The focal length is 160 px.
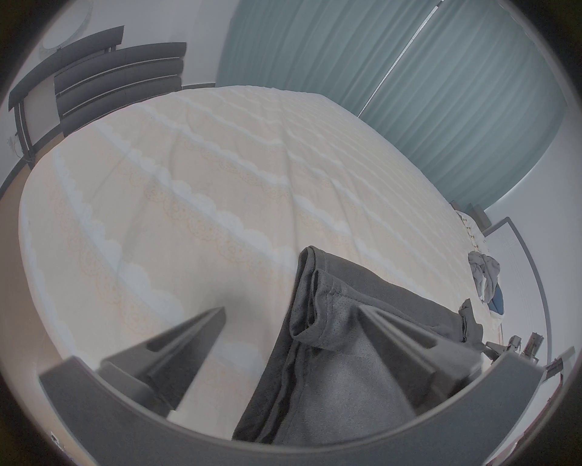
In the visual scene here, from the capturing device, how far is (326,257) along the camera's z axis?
13.1cm

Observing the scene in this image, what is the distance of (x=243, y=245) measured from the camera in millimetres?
121

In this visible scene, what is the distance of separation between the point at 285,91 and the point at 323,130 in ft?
1.224

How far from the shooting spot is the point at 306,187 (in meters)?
0.191

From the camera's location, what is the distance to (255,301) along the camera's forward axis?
0.337 feet

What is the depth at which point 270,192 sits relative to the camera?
162 mm

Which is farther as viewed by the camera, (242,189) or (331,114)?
(331,114)

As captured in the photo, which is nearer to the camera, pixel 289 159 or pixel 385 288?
pixel 385 288

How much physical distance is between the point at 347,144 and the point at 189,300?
0.456 meters

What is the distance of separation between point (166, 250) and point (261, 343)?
9.1 centimetres

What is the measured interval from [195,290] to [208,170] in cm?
11.8

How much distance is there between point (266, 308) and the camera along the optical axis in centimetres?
10.2

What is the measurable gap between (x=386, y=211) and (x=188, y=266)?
0.299m

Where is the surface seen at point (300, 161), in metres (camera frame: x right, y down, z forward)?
(0.015, -0.104, 0.218)

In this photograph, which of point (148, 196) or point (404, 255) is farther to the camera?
point (404, 255)

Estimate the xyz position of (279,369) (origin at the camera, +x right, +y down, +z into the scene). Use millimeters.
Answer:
(-7, 88, 82)

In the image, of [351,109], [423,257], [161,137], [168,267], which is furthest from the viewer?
[351,109]

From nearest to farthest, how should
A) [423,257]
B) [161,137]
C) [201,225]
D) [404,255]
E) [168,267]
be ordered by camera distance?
[168,267]
[201,225]
[161,137]
[404,255]
[423,257]

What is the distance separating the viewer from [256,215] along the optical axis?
140mm

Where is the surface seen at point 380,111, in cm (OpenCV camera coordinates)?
(78.4, -104.6, 103.1)

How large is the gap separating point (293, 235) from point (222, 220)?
0.063 m

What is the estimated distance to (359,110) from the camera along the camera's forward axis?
111.1cm

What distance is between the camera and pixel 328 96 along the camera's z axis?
112.7cm
